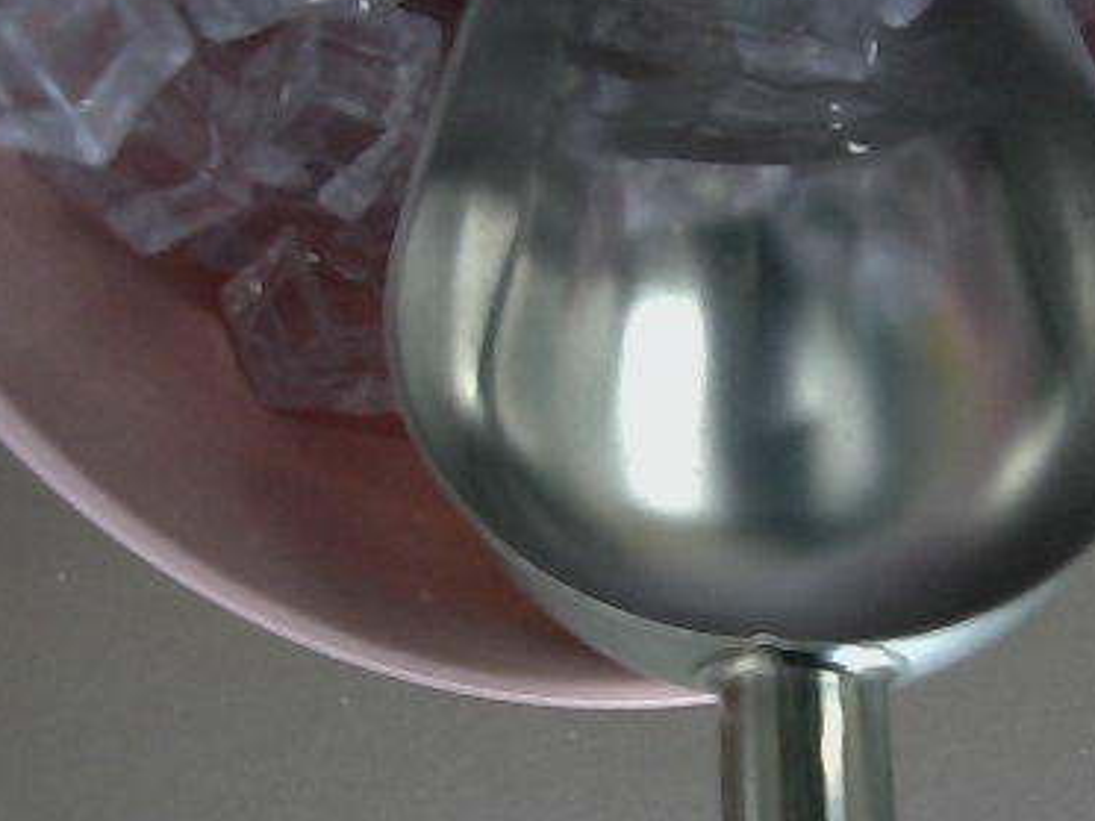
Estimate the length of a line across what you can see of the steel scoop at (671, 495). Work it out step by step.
True size ≈ 6.8 cm
Edge pixels: (403, 411), (1026, 608)
Apparent size = √((1026 − 403)² + (608 − 411)²) = 653 px
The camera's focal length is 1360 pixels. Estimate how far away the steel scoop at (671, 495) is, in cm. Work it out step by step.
Depth = focal length × true size / apparent size = 1360 × 6.8 / 653 = 14.2 cm
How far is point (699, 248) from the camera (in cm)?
13.8
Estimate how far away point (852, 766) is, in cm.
11.5
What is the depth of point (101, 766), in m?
0.260
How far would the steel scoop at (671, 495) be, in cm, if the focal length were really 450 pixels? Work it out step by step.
Depth = focal length × true size / apparent size = 450 × 6.8 / 653 = 4.7 cm
